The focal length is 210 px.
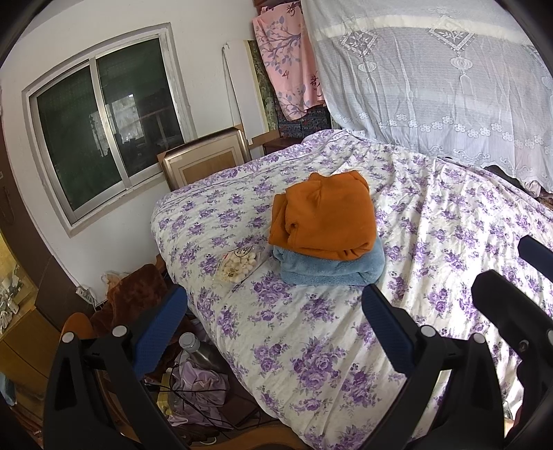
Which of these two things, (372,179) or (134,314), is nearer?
(134,314)

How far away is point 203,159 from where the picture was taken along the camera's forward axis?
4.557 feet

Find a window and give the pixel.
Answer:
[104,138]

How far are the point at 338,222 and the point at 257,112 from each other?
1.509 metres

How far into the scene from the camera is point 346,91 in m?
0.865

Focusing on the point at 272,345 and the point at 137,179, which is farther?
the point at 137,179

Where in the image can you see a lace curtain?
(432, 87)

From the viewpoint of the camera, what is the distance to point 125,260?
1333 mm

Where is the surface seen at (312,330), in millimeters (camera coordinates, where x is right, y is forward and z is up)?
(54, 269, -143)

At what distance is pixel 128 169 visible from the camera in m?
1.214

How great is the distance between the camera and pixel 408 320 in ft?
0.232

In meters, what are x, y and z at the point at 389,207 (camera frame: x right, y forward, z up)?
(0.287, 0.477, 0.049)

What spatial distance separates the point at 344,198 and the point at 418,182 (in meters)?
0.417

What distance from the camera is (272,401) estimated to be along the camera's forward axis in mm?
214

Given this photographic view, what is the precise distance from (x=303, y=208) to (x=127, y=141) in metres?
1.445

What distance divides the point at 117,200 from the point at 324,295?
1.472 m

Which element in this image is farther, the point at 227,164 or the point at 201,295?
the point at 227,164

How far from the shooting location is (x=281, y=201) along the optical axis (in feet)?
1.321

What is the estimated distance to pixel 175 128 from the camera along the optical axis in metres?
1.321
